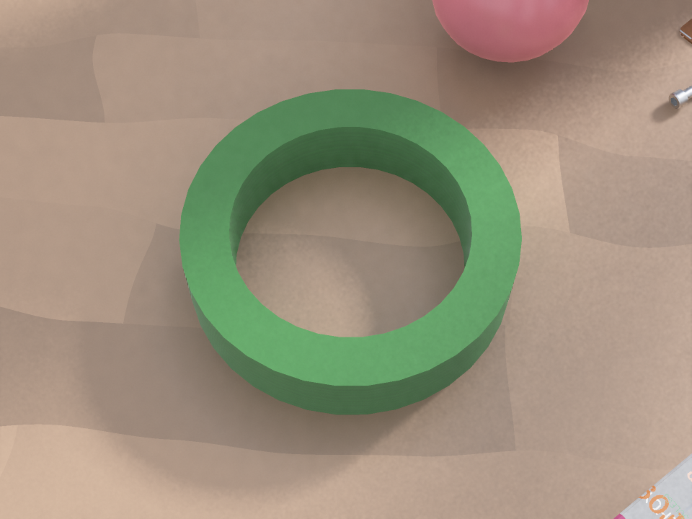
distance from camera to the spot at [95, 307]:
35 cm
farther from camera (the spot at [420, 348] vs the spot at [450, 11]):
the spot at [450, 11]
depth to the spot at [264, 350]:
32 cm
